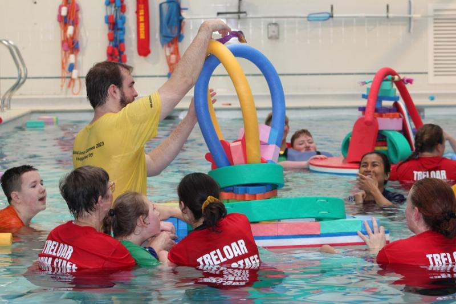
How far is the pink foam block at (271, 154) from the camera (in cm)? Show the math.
Edge pixels: (260, 151), (279, 151)
Actual size ≈ 13.7 cm
Size in the image = 279 - 260 = 19 px
Focal length ≈ 1200 px
Depth = focal length * actual size / size in the image = 1200 * 13.7 / 19 = 865.3 cm
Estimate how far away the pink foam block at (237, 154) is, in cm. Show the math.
Edge pixels: (237, 141), (239, 164)
Actual size ≈ 15.9 cm
Size in the image = sqrt((239 - 237)^2 + (164 - 141)^2) = 23 px
Depth = focal length * actual size / size in the image = 1200 * 15.9 / 23 = 829.6 cm
